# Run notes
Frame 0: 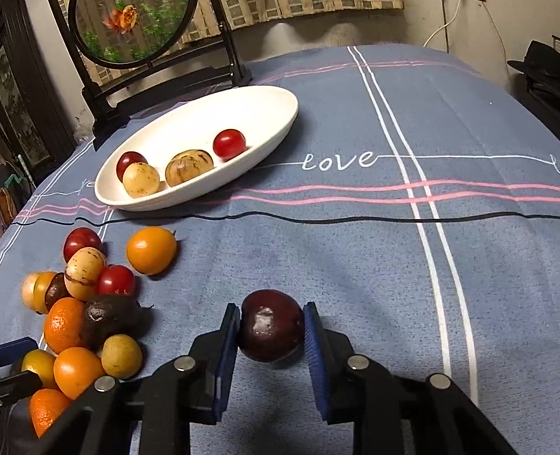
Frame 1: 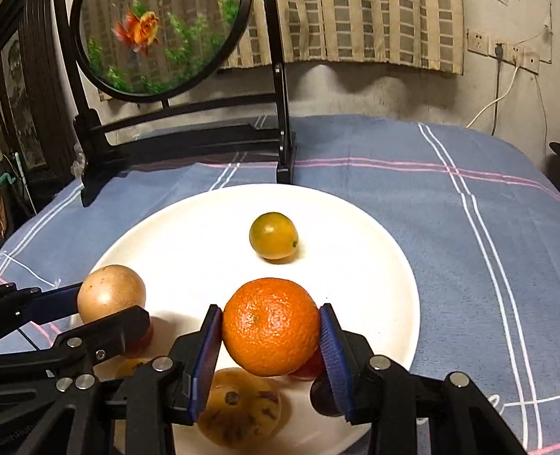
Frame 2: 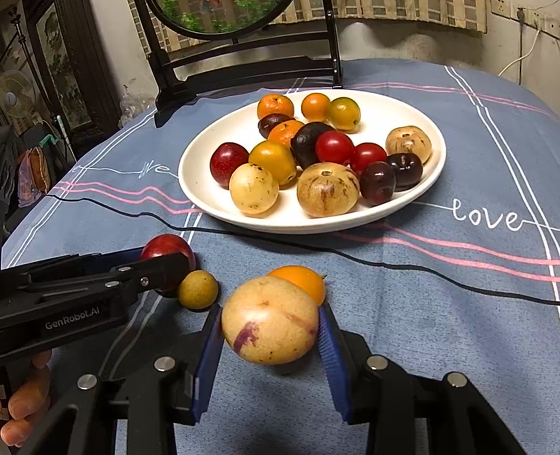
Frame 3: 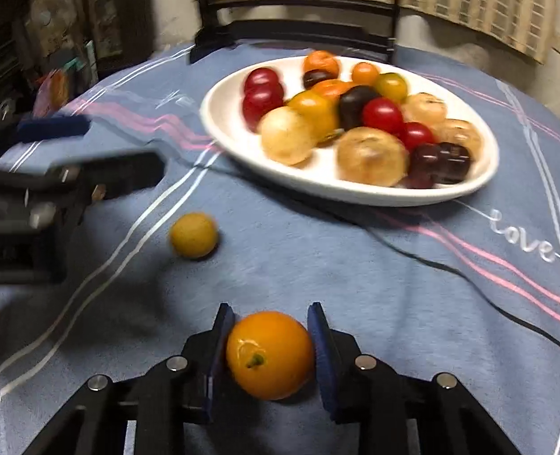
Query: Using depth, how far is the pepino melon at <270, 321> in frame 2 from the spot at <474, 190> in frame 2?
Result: 21.1 centimetres
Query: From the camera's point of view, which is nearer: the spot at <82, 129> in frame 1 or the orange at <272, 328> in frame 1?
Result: the orange at <272, 328> in frame 1
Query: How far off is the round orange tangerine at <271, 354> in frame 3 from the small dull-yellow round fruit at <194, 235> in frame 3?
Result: 8.0 centimetres
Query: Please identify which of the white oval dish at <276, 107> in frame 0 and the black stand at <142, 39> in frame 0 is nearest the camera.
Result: the white oval dish
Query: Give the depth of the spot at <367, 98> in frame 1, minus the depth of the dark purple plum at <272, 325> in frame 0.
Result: 75.4 centimetres
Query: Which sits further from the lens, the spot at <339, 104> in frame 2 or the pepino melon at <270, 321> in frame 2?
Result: the spot at <339, 104> in frame 2
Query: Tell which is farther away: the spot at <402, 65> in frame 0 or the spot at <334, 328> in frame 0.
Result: the spot at <402, 65> in frame 0
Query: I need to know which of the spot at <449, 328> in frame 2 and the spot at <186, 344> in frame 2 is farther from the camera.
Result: the spot at <449, 328> in frame 2
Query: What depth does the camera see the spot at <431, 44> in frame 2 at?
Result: 73.7 centimetres
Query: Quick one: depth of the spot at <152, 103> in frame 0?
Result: 49.9 centimetres
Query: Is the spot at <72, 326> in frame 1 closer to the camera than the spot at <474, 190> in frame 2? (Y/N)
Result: Y
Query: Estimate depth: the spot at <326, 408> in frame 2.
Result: 11.6 centimetres
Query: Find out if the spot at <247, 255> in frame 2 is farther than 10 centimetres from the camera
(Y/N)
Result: Y
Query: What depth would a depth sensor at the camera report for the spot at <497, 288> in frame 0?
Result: 11.5 centimetres
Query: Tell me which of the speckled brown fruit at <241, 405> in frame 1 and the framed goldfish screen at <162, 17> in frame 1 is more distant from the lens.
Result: the framed goldfish screen
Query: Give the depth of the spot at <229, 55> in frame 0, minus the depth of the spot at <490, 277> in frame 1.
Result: 24.9 centimetres
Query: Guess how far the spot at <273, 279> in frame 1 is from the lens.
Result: 12.3 centimetres
